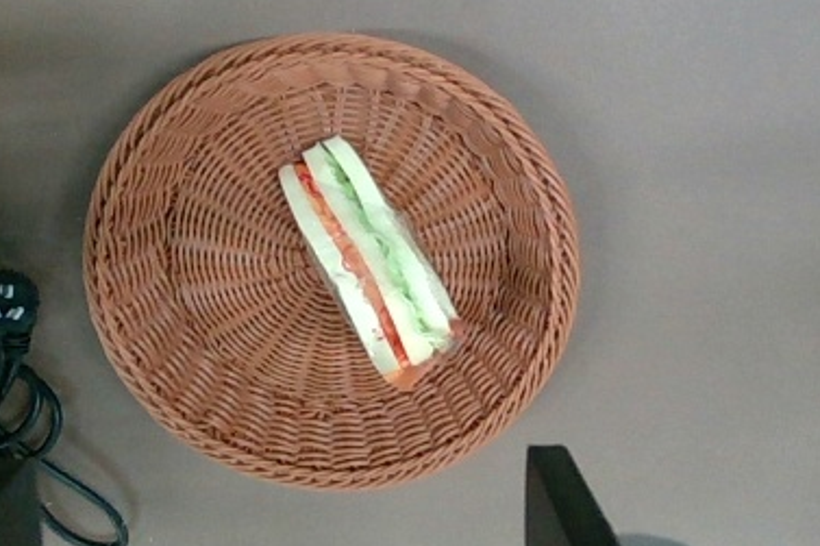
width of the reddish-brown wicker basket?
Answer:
roughly 29.0 centimetres
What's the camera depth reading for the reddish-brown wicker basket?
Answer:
roughly 54.7 centimetres
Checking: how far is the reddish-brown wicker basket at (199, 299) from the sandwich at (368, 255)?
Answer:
roughly 14.9 centimetres
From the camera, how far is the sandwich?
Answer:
roughly 45.9 centimetres
